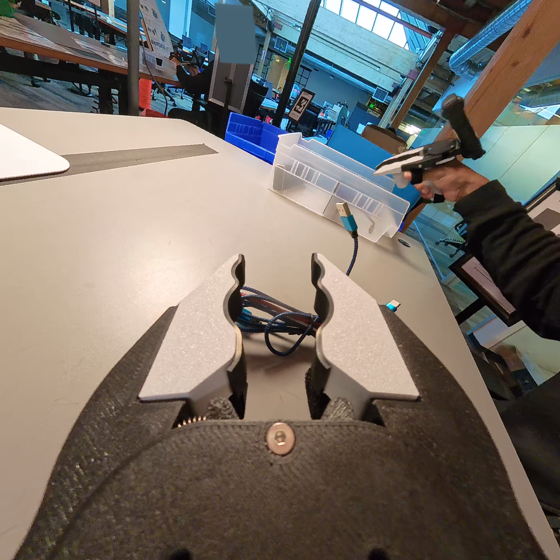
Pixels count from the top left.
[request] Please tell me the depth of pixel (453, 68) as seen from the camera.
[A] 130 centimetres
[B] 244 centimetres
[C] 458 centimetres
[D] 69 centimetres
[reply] [C] 458 centimetres
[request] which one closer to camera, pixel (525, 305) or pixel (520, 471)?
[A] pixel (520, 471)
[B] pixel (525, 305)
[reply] [A] pixel (520, 471)
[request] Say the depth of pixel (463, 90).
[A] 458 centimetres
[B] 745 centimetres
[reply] [A] 458 centimetres
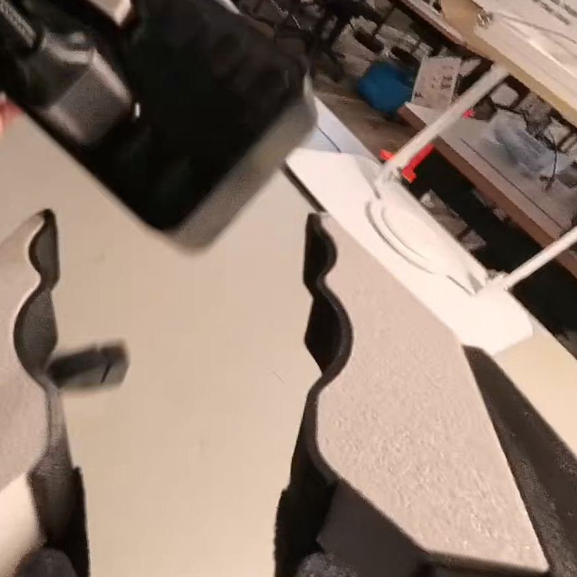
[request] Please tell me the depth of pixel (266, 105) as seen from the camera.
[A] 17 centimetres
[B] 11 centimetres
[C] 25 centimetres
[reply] [B] 11 centimetres
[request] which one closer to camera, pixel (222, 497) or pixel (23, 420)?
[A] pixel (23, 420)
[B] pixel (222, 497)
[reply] [A] pixel (23, 420)
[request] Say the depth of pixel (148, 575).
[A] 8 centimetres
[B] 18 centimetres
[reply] [B] 18 centimetres
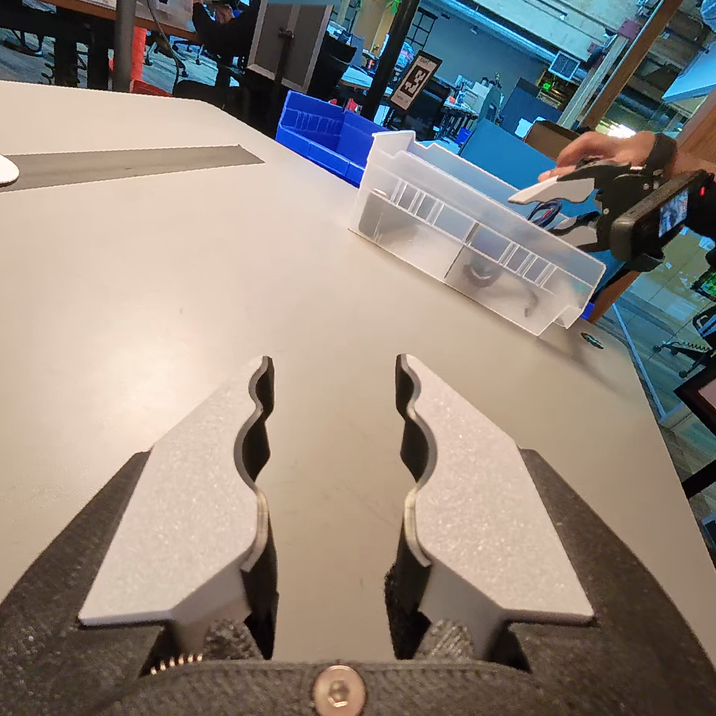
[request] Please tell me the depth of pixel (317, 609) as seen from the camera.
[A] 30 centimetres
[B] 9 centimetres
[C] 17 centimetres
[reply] [C] 17 centimetres
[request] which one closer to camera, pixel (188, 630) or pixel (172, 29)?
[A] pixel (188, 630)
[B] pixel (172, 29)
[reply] [A] pixel (188, 630)
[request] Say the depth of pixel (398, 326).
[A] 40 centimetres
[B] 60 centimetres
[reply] [A] 40 centimetres
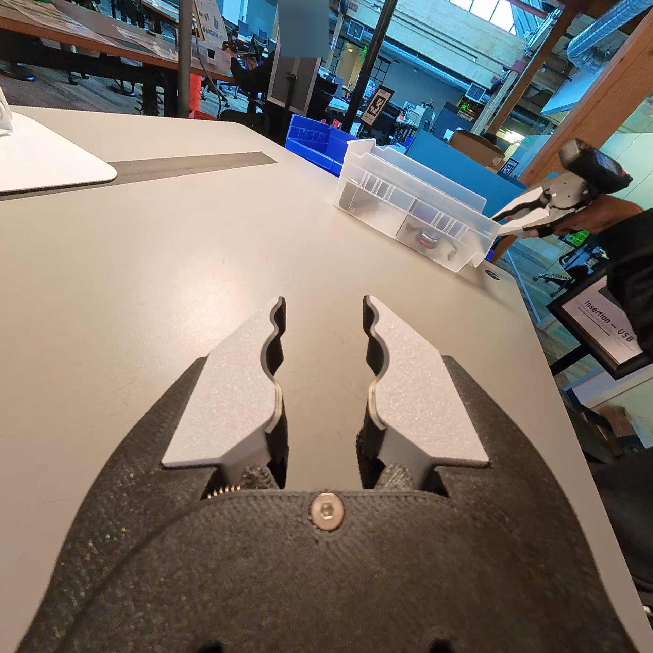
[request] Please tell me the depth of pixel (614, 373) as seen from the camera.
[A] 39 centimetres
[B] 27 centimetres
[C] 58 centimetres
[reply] [C] 58 centimetres
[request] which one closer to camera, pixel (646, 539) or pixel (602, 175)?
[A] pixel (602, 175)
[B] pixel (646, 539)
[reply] [B] pixel (646, 539)
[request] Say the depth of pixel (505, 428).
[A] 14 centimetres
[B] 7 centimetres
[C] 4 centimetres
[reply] [B] 7 centimetres
